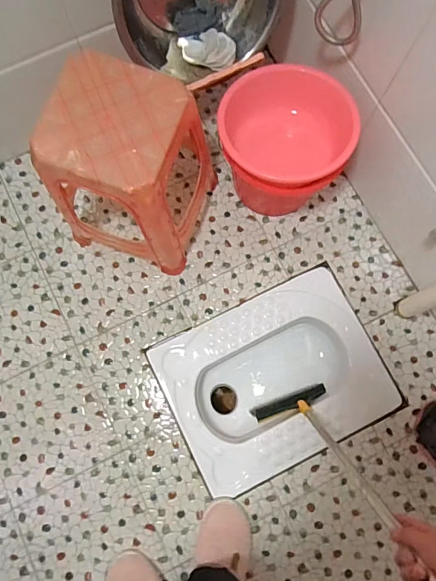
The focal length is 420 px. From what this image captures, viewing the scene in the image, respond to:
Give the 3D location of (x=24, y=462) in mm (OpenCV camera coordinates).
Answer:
(-482, 430, 1041)

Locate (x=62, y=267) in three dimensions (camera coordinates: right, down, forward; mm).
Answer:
(-430, -63, 1151)

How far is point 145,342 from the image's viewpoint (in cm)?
111.8

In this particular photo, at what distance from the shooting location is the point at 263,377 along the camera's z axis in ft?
4.141

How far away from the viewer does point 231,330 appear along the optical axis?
1.135 metres

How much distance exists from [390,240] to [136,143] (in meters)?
0.752

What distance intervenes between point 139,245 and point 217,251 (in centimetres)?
22.0

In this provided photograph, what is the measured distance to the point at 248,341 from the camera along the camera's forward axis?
1.123 m

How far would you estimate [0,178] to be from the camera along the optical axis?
1.210 metres

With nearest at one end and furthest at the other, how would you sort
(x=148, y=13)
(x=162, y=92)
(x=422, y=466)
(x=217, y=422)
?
(x=162, y=92), (x=148, y=13), (x=422, y=466), (x=217, y=422)

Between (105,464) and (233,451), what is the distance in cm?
32.3

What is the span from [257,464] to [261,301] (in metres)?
0.422

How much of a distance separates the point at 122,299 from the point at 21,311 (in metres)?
0.273

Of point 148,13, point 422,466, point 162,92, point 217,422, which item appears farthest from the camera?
point 217,422

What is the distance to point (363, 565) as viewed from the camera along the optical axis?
1.000 metres

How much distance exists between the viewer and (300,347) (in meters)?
1.221

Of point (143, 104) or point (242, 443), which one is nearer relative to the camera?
point (143, 104)

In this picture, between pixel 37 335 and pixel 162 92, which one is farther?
pixel 37 335

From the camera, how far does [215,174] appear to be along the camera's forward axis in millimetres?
1191

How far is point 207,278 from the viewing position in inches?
45.55

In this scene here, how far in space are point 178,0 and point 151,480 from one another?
1.136m

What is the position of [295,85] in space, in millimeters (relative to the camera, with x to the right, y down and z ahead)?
(177, -469, 951)
